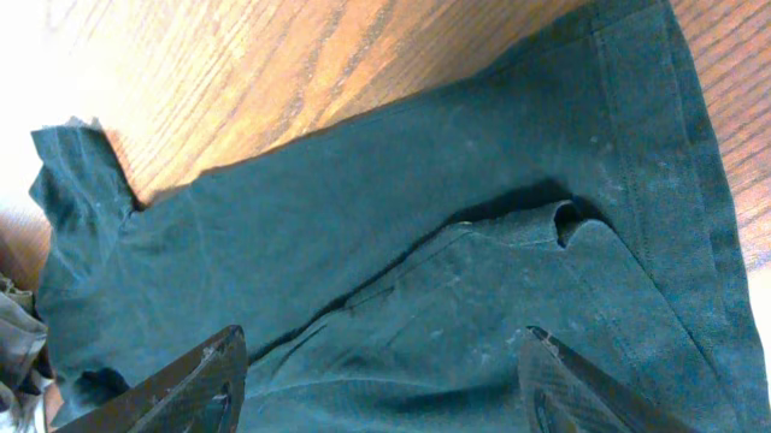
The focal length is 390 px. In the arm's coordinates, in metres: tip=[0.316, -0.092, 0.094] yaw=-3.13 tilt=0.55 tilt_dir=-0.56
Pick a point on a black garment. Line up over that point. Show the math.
Black garment: at (293, 250)
Where the gripper would land: (482, 260)
Gap right in the picture ≈ -0.118 m
Gap up in the picture ≈ -0.010 m, ignoring height (the point only appears above the landing spot because of the viewpoint)
Picture right, in the arm's axes = (cos(yaw), sin(yaw)) = (cos(-3.13), sin(-3.13)) = (-1.000, -0.012)
Picture up, in the arm's axes = (-sin(yaw), cos(yaw)) = (0.012, -1.000)
Move = gap right × picture right + gap up × picture up = -0.118 × (-1.000, -0.012) + (-0.010) × (0.012, -1.000) = (0.118, 0.011) m
Target = tip + move = (0.316, -0.092) + (0.118, 0.011) = (0.434, -0.081) m
Distance to move = √(0.118² + 0.011²) = 0.119 m
Lined up before the move (within 0.02 m)? 0.119 ≥ 0.02, so no
